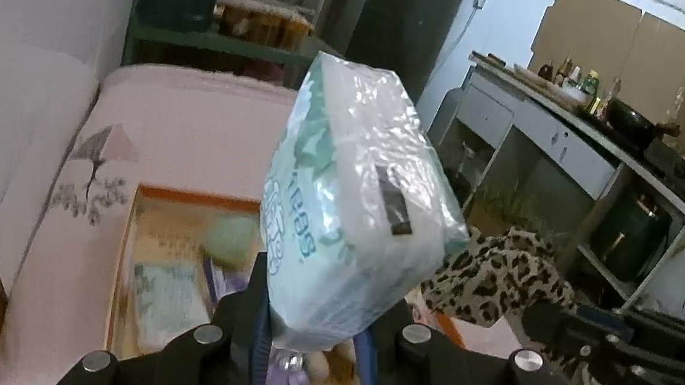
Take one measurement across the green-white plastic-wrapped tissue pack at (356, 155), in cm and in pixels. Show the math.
True span ≈ 5.9 cm
Edges: (347, 61), (374, 321)
Span in the image = √((374 − 347)² + (321 − 61)²) = 261 px
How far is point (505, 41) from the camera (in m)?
1.961
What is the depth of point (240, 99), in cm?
68.6
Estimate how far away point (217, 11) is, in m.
1.121
